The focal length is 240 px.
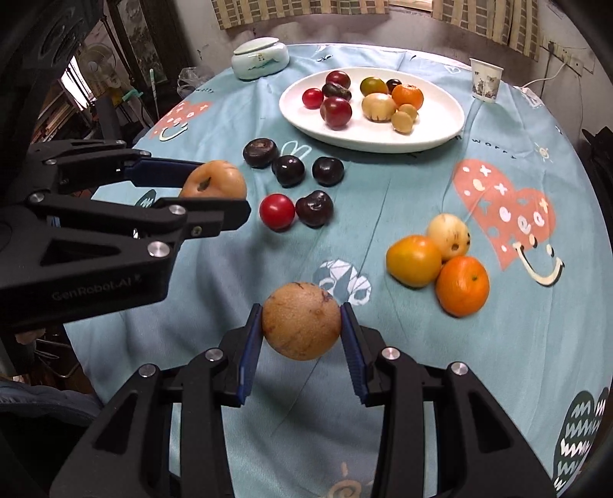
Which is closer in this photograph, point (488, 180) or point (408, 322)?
point (408, 322)

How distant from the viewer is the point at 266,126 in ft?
0.982

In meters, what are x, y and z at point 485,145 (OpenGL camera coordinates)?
(0.248, 0.142, -0.225)

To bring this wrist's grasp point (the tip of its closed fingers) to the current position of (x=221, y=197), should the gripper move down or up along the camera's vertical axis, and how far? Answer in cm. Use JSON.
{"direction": "up", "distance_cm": 6.2}

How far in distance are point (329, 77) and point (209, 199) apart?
328mm

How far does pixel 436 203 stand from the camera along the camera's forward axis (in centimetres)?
19.7

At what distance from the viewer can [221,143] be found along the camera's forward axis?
0.302m

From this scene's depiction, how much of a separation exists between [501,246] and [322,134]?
0.211m

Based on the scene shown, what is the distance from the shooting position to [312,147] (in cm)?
25.8

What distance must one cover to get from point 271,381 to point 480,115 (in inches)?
18.08

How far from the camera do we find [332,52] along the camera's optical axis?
17.53 inches

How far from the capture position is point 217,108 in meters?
0.365

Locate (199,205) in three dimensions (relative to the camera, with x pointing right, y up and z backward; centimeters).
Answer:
(-4.7, 2.0, -9.8)

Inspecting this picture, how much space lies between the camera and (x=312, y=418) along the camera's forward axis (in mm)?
133

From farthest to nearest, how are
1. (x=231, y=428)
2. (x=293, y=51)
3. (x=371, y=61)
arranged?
(x=293, y=51) → (x=371, y=61) → (x=231, y=428)

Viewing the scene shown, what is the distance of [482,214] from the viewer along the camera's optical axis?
18.2 centimetres

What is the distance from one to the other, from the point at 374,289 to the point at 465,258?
2.94 inches

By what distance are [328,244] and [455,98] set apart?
0.376 m

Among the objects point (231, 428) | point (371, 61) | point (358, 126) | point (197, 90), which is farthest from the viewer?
point (197, 90)

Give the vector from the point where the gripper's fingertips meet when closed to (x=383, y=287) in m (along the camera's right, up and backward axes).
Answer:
(0.061, 0.008, -0.044)

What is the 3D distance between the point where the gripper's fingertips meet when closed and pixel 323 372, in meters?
0.055

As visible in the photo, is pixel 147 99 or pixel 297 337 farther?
pixel 147 99

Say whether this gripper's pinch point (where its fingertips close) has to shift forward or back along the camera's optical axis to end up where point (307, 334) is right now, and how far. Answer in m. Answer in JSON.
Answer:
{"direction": "back", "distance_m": 0.031}

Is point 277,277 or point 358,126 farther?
point 358,126

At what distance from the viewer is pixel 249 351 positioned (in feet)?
0.278

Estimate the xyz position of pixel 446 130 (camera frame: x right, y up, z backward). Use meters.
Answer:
(0.179, 0.149, -0.227)

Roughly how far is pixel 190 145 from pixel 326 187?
0.242 meters
